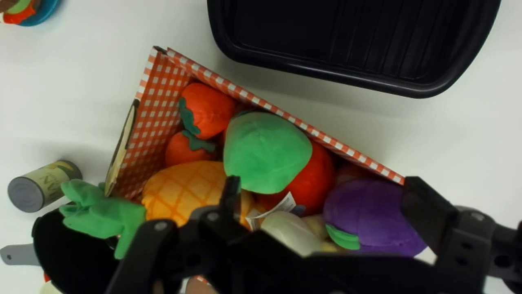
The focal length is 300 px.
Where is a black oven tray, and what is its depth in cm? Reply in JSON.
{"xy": [318, 74], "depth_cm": 29.2}
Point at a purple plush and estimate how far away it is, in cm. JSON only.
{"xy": [367, 212], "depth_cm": 23.0}
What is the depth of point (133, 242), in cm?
10.0
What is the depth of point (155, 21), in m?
0.321
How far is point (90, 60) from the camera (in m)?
0.342
